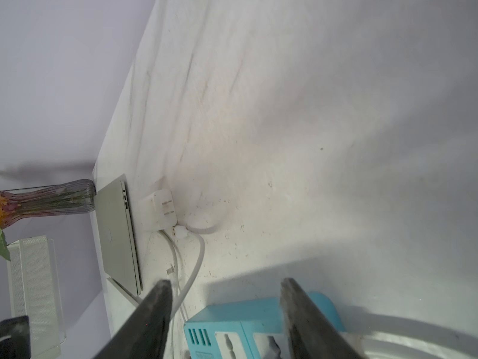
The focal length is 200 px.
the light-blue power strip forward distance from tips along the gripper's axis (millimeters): 28
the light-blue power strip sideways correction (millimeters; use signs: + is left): -4
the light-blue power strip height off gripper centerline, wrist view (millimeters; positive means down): 84
